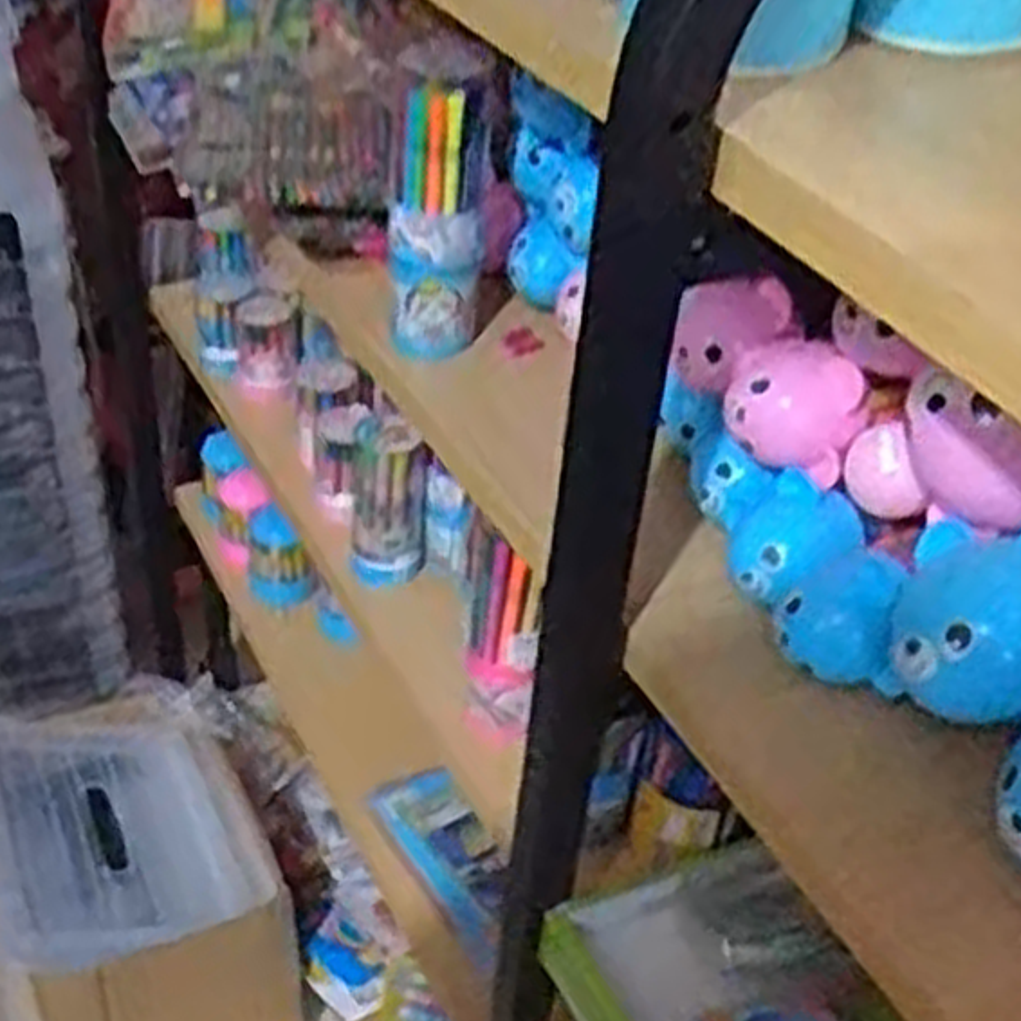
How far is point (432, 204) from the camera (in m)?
0.830
